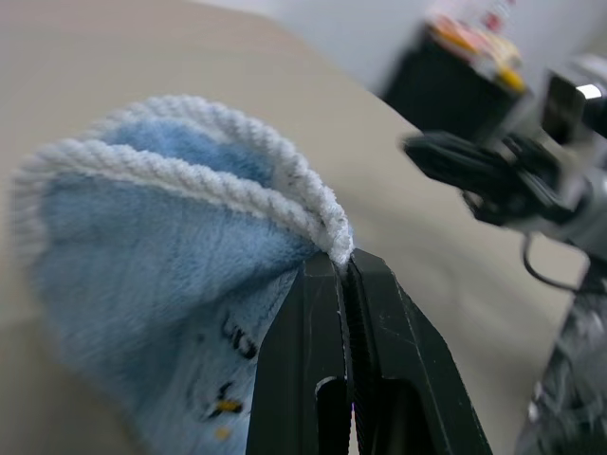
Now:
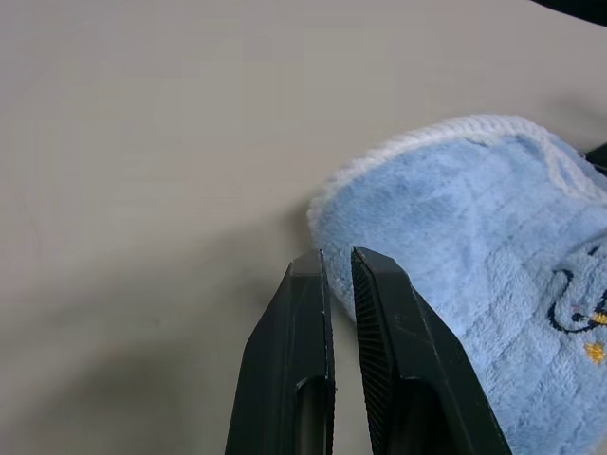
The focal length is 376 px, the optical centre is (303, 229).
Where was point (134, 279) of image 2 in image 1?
out of view
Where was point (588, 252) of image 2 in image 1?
hidden
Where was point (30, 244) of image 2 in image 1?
out of view
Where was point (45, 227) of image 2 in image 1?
out of view
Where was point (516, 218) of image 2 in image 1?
hidden
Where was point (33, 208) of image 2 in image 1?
out of view
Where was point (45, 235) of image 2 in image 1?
out of view
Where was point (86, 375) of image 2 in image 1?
out of view
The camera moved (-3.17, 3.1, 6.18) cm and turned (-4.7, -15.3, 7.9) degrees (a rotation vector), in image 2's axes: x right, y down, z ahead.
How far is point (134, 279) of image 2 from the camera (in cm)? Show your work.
Match in image 1: out of view, so can't triangulate
Depth ≈ 14.7 cm
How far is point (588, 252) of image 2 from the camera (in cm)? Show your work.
Match in image 1: hidden, so can't triangulate
Depth ≈ 14.6 cm
